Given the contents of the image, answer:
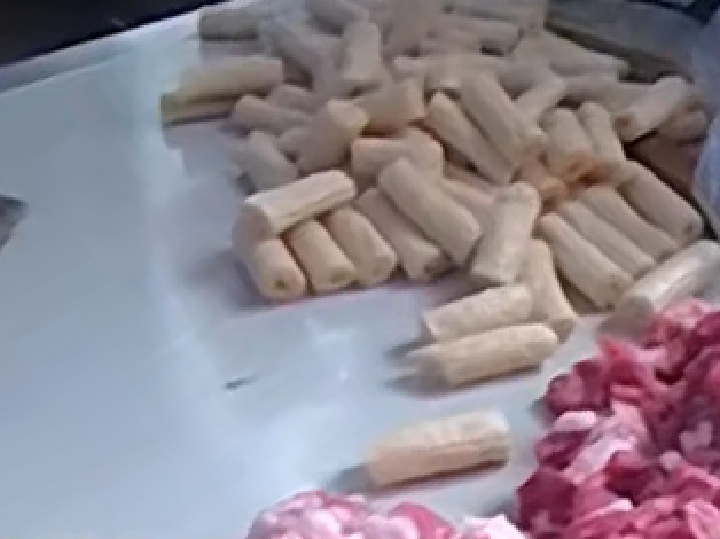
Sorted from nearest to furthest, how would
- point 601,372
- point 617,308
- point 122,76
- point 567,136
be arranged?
point 601,372 → point 617,308 → point 567,136 → point 122,76

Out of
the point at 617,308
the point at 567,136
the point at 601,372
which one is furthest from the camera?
the point at 567,136

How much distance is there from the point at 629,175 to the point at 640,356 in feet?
0.623

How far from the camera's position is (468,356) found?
580mm

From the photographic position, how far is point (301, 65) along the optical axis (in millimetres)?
806

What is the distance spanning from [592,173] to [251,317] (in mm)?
198

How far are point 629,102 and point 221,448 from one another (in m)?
0.303

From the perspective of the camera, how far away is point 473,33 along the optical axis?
0.830 meters

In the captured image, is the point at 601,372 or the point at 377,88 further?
the point at 377,88

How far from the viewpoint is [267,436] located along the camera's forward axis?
0.651 metres

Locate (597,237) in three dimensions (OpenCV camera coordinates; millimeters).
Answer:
(118, -16, 653)

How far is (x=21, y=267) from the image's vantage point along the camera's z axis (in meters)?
0.688

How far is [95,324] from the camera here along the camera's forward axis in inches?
26.57

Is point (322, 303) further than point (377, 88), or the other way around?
point (377, 88)

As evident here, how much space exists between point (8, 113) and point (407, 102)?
0.252 m

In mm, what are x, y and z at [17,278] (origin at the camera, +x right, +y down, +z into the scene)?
(-173, 5, 678)

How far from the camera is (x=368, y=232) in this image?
0.664 metres

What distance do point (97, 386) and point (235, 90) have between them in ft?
0.727

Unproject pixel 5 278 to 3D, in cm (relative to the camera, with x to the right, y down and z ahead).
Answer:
(-17.8, 0.5, 67.4)

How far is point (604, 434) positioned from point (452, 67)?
28.4cm

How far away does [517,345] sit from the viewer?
58.7 cm

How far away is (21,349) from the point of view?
64.1 centimetres
